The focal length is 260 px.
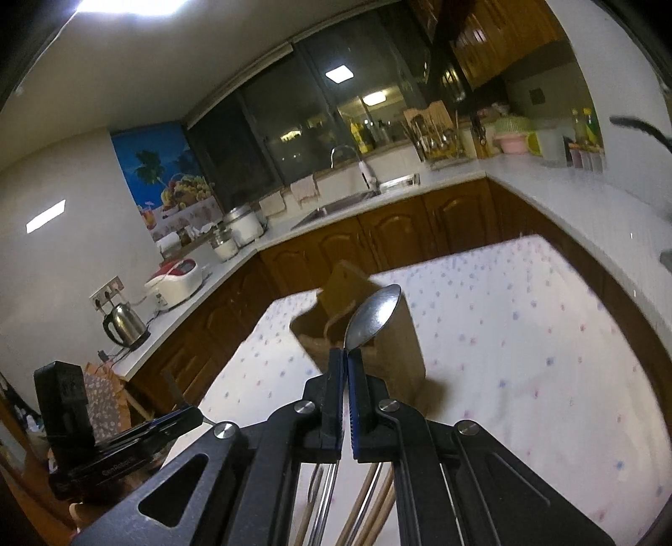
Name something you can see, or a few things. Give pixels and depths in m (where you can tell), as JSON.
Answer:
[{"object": "spoon", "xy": [372, 317]}, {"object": "utensil holder", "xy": [399, 340], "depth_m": 0.269}]

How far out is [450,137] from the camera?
122.4 cm

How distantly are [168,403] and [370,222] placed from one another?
1.31m

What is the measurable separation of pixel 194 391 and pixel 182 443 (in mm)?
738

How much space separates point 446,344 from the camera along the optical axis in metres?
0.36

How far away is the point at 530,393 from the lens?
0.23m

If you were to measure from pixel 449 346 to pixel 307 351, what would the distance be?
208mm

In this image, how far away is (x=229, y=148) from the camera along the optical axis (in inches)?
77.79

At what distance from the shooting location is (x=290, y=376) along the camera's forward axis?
45.4cm

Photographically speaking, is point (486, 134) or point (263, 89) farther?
point (263, 89)

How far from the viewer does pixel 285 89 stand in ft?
5.24

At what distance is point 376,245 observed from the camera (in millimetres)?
1376

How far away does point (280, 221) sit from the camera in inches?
80.27

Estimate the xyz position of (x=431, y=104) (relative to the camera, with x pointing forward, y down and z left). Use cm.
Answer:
(121.2, -111.3, -54.3)

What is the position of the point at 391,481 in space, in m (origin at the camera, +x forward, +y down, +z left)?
(0.221, 0.210, -0.054)

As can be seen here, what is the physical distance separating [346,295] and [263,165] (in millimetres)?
2102

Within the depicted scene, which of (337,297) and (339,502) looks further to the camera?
(337,297)

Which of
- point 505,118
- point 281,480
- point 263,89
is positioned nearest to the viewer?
point 281,480
